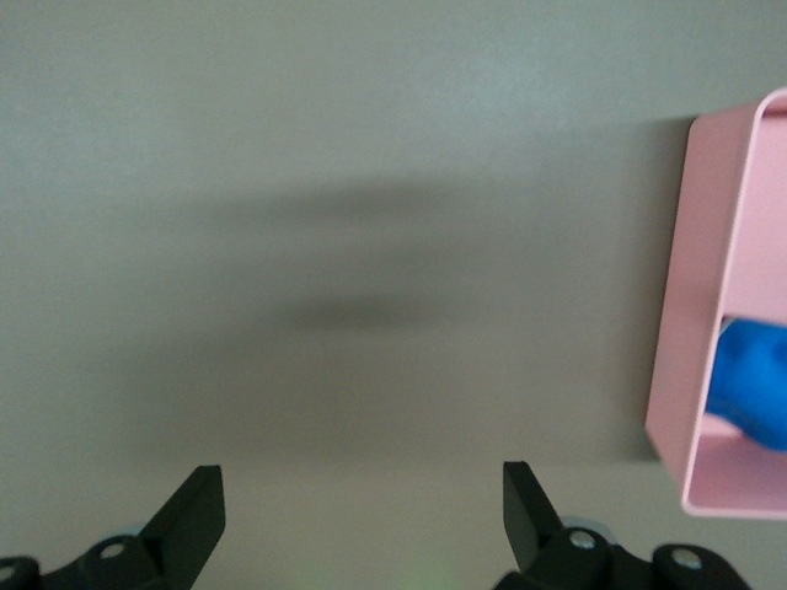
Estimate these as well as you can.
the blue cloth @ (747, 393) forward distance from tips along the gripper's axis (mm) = 231
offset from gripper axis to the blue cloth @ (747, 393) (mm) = right: 312; down: 50
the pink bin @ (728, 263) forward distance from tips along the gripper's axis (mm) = 167
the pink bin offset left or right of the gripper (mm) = right: 241
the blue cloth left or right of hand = right
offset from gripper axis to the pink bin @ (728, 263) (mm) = right: 241; up: 64
